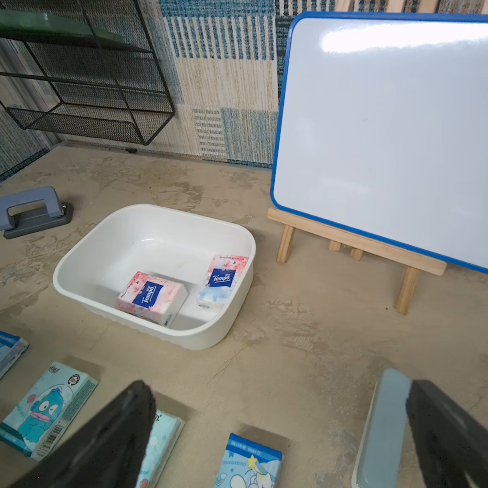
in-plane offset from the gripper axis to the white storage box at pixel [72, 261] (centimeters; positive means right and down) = (-29, 10)
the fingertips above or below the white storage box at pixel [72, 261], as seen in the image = below
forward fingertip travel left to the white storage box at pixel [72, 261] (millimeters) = 257
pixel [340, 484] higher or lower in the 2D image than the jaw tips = lower
